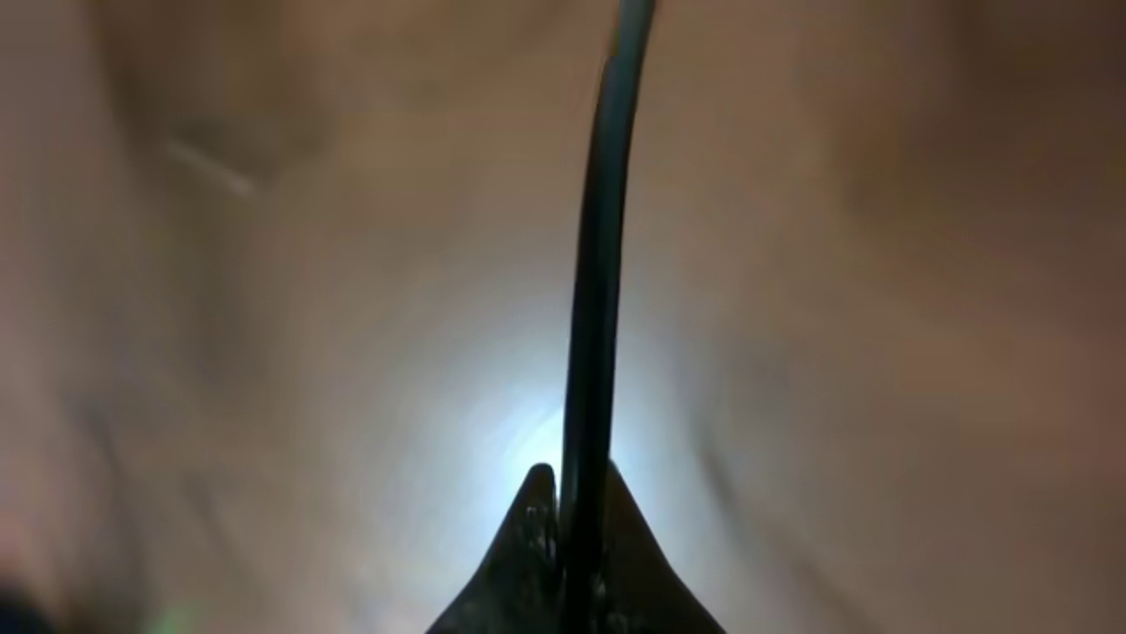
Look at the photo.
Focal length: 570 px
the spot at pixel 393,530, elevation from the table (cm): 0.0
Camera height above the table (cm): 22.5
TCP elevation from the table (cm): 14.1
